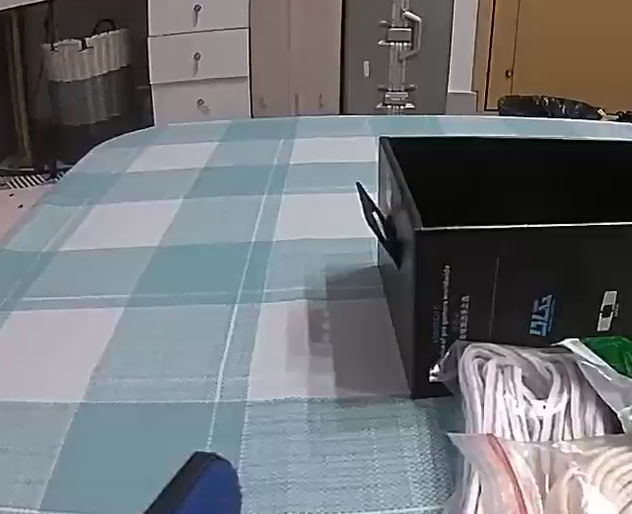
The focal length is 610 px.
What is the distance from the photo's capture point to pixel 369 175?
18.89 inches

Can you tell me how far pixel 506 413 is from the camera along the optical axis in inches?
7.50

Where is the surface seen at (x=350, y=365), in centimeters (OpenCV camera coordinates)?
(1.4, 4.7, 26.0)

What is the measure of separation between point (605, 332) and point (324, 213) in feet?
0.744

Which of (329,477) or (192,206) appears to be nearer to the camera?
(329,477)

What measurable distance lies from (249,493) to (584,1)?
8.435 ft

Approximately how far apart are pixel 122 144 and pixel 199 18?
1434 mm

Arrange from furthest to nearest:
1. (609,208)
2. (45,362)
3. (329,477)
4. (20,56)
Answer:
(20,56) → (609,208) → (45,362) → (329,477)

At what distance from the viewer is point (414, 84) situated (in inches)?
75.43

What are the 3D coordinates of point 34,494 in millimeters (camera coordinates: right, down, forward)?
(-112, 84, 198)

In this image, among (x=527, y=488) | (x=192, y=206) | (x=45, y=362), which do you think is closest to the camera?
(x=527, y=488)

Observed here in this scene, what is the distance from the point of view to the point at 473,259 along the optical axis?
0.686 feet

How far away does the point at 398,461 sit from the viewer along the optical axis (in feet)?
0.678

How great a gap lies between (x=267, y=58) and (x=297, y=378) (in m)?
1.810

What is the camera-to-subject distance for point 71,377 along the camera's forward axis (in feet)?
0.860

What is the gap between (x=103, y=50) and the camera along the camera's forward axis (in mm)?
1901

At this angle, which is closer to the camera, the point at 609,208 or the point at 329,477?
the point at 329,477

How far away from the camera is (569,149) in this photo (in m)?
0.310

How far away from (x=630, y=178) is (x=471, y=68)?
2235 millimetres

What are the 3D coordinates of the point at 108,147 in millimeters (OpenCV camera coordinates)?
(-219, -110, 594)

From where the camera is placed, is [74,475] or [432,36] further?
[432,36]

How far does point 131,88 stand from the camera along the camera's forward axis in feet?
6.711

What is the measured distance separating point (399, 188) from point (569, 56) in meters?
2.462
